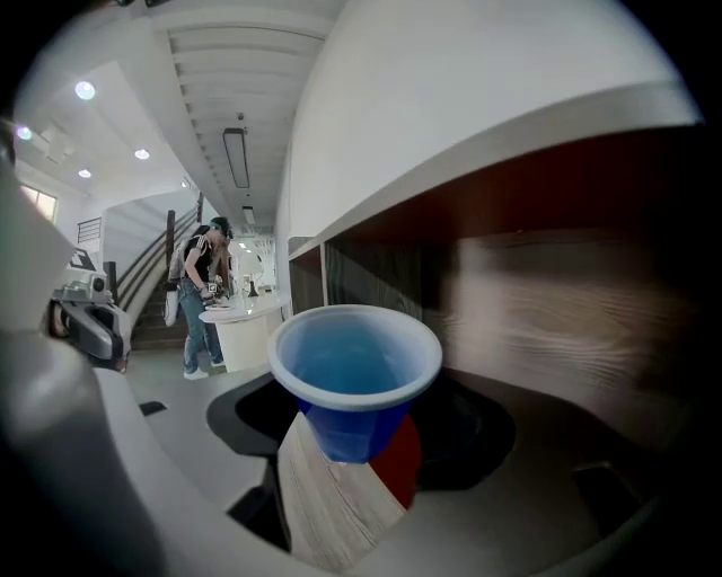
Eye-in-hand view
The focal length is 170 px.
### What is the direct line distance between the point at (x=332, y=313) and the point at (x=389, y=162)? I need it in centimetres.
27.7cm.

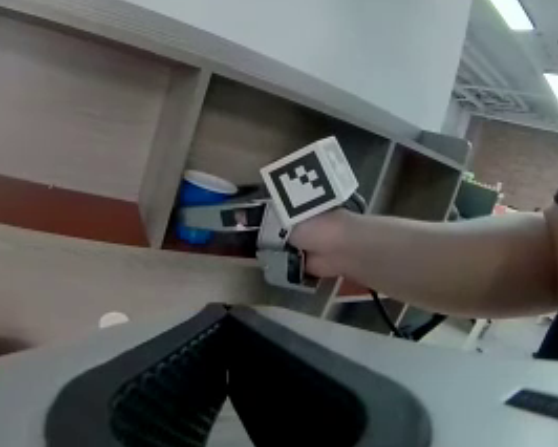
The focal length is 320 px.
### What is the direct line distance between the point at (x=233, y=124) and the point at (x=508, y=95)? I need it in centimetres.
478.9cm.

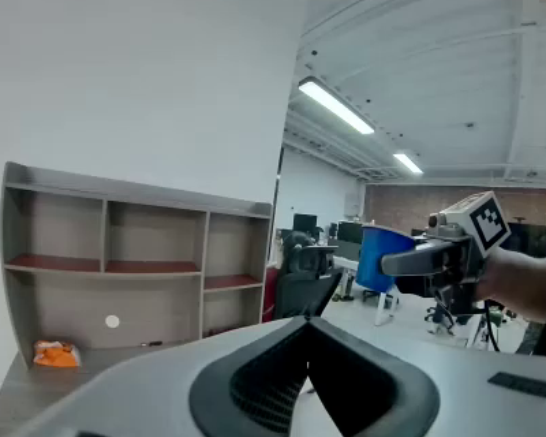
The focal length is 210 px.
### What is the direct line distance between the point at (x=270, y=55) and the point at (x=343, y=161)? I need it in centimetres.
386.0cm.

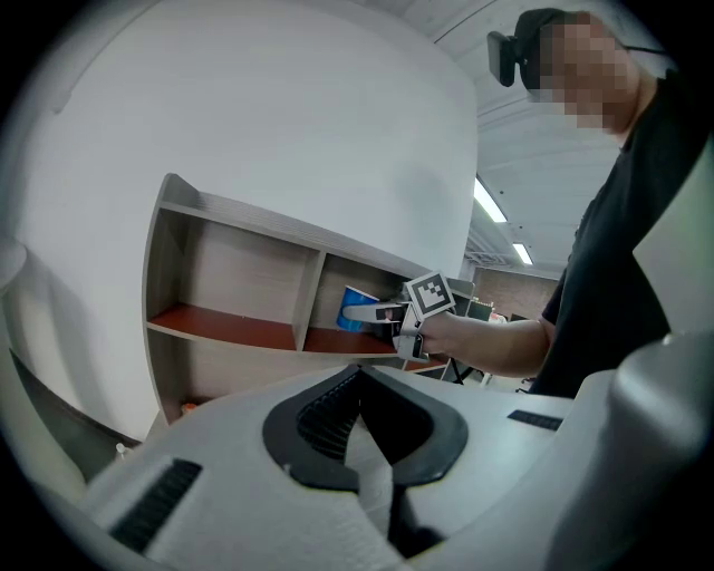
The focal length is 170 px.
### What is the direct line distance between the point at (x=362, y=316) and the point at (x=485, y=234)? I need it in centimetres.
408.6cm.

